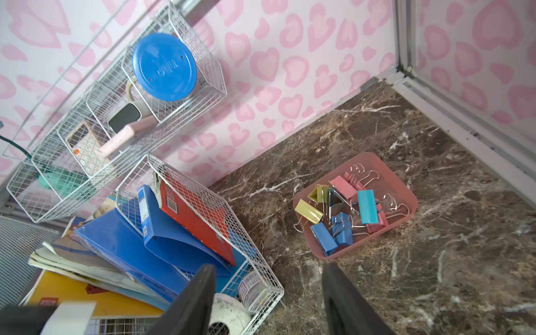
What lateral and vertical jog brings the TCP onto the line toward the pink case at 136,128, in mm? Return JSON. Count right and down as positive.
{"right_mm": -197, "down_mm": -12}

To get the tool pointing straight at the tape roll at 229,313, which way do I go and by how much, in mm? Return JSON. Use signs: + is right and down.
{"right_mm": -66, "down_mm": 273}

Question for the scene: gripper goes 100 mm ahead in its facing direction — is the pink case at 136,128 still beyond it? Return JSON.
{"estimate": true}

